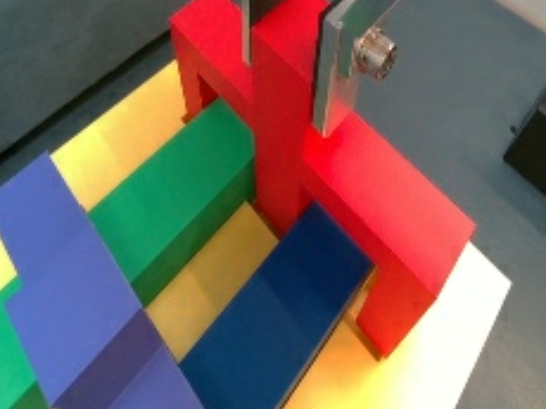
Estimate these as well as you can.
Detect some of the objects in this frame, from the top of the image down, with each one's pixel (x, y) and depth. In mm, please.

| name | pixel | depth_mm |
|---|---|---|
| yellow board | [131, 131] | 235 |
| green block | [157, 219] | 180 |
| yellow board | [217, 272] | 199 |

